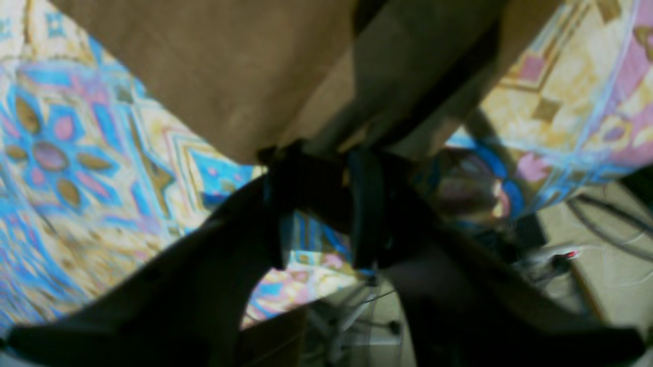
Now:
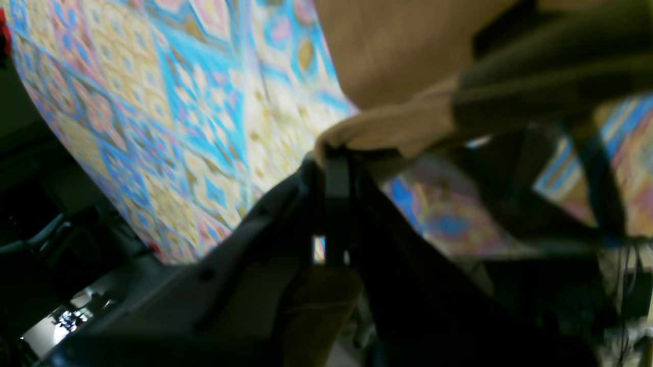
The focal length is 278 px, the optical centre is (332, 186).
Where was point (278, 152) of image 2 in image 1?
[99, 272]
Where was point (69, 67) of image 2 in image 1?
out of view
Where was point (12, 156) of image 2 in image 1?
out of view
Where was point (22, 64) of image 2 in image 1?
out of view
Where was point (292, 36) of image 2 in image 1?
[49, 180]
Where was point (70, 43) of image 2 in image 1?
out of view
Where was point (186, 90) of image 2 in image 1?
out of view
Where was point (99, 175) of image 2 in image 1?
out of view
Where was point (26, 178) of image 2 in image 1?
out of view
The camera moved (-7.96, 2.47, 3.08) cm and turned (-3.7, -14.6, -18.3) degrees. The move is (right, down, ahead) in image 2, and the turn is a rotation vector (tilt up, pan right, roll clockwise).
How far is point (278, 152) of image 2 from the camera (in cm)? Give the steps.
Match in image 1: (99, 272)
Lens distortion: small
With the camera's turn undone = (99, 272) rotated by (3.7, 14.6, 18.3) degrees = (191, 187)
Shift in x = 191 − 278 = -87 px
Pixels from centre = 191 − 332 = -141 px
Depth = (focal length × move right − pixels from centre × move ahead) / shift = (278 × (-7.96) − (-141) × 3.08) / (-87) = (-2212.88 − (-434.28)) / (-87) = -1778.6 / (-87) = 20.4 cm
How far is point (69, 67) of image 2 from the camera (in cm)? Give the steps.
Match in image 1: out of view, so can't triangulate
Depth ≈ 29.9 cm
